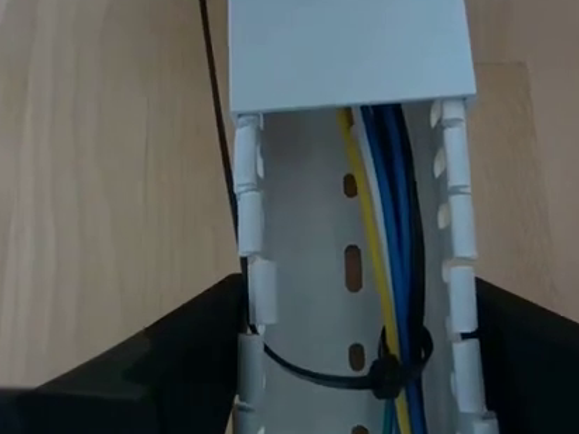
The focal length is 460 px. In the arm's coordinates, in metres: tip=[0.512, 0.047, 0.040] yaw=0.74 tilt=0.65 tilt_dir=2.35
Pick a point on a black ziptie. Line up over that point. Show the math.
Black ziptie: at (389, 375)
Going straight down, the gripper lands at: (354, 304)
Gap right in the picture ~ 0.007 m
Gap up in the picture ~ -0.019 m
Picture right, in the arm's axes = (cos(yaw), sin(yaw)) = (cos(0.74), sin(0.74)) = (0.738, 0.674)
Picture up, in the arm's axes = (-sin(yaw), cos(yaw)) = (-0.674, 0.738)
Move = gap right * picture right + gap up * picture up = 0.007 * (0.738, 0.674) + (-0.019) * (-0.674, 0.738) = (0.018, -0.009) m
New position = tip + move = (0.512, 0.047) + (0.018, -0.009) = (0.530, 0.038) m
Distance to move = sqrt(0.018**2 + (-0.009)**2) = 0.02012 m
Lined up before the move (within 0.02 m)? 0.02012 >= 0.02, so no
